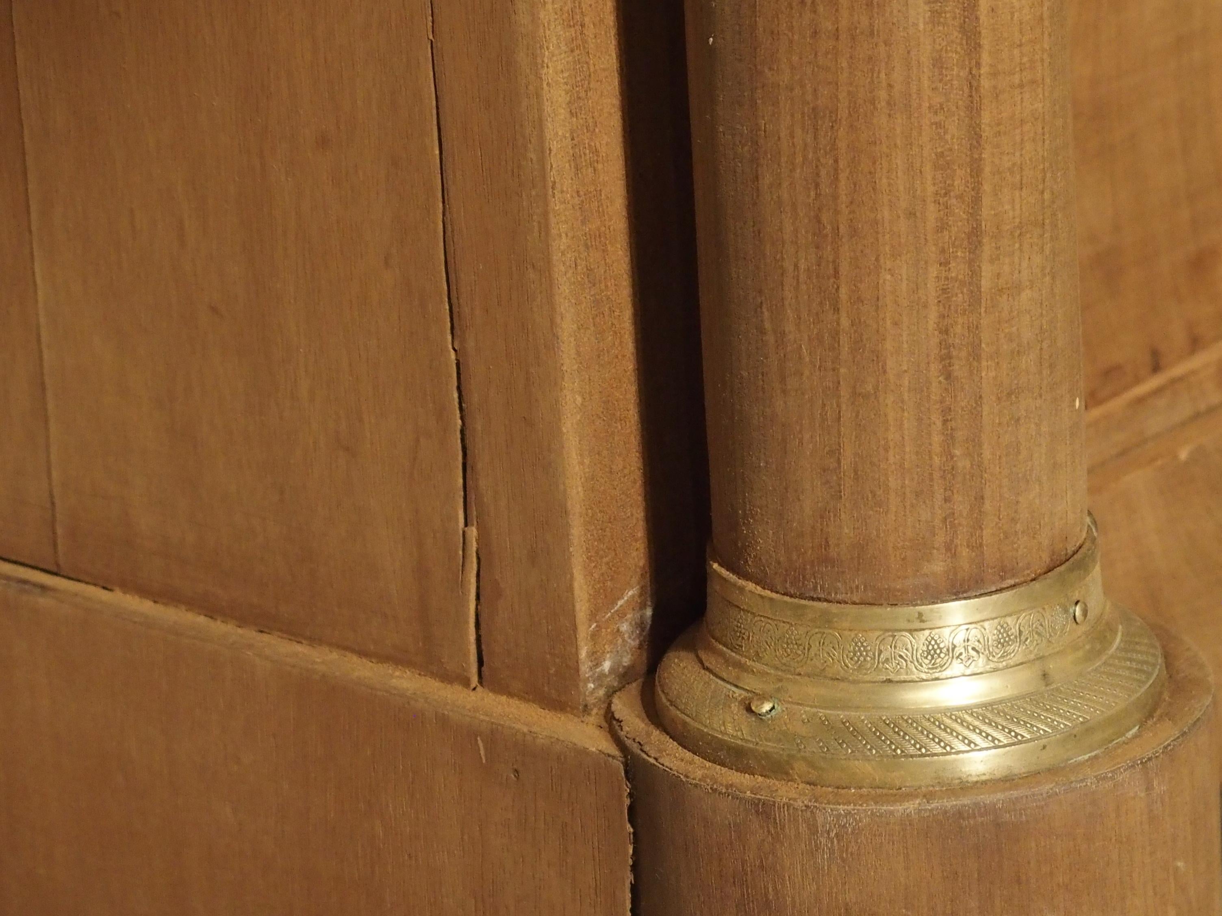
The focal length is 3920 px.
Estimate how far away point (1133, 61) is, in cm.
73.9
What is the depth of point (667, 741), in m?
0.66
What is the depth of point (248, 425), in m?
0.70
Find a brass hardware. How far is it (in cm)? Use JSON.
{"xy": [911, 681], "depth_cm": 64.4}
